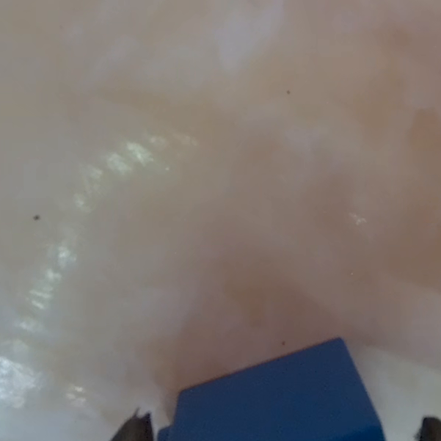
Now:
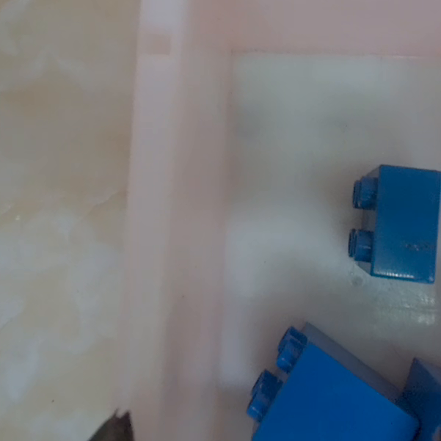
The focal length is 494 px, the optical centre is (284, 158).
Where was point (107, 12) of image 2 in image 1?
out of view
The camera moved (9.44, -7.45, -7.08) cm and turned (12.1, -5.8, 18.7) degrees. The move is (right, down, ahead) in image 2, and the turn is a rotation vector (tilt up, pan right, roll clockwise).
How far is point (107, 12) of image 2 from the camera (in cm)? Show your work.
Same point in image 1: out of view, so can't triangulate
Depth by eye: about 19.6 cm
